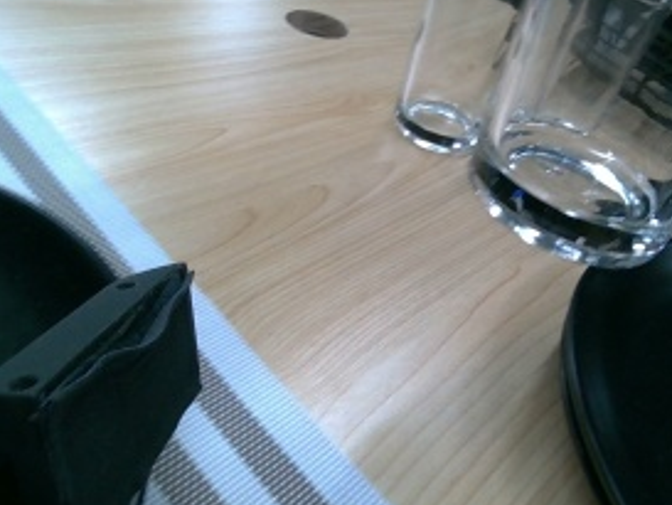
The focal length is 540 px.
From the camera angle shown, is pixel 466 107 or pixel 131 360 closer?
pixel 131 360

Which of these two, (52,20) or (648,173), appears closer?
(648,173)

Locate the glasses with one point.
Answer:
(579, 146)

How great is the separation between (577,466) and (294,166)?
0.190 m

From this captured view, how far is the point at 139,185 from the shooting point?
24.8 cm

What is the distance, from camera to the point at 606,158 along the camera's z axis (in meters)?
0.115

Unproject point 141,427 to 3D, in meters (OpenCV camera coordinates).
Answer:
(-0.026, 0.024, 0.076)

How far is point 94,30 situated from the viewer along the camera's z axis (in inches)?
13.36

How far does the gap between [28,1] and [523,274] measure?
33.6 centimetres

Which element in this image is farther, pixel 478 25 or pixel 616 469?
pixel 478 25

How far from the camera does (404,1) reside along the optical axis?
0.504 meters

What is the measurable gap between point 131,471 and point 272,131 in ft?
0.808

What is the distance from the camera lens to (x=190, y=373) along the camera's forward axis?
8.9 cm

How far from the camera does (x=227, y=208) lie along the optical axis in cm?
24.9

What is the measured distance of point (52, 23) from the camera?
33.5cm

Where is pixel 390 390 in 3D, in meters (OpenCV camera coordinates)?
(0.020, 0.050, 0.195)

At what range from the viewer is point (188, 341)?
0.288 ft

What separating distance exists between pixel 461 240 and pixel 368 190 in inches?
2.16
